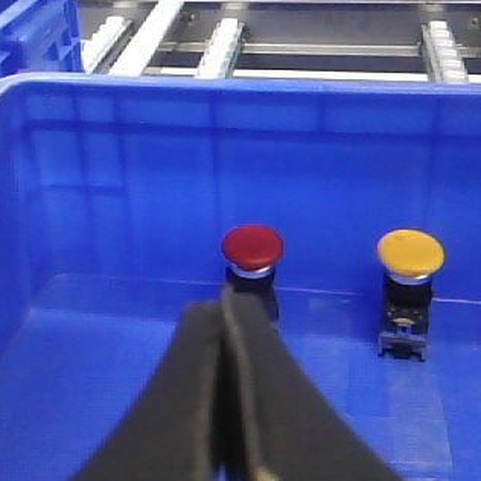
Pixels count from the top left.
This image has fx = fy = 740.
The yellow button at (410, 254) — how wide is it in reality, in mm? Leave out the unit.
36
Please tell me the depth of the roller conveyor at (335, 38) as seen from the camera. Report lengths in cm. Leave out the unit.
91.3
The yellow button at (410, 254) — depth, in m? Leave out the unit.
0.407
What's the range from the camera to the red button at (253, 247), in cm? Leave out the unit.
41.9
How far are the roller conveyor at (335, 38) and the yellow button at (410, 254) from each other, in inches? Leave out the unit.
21.4
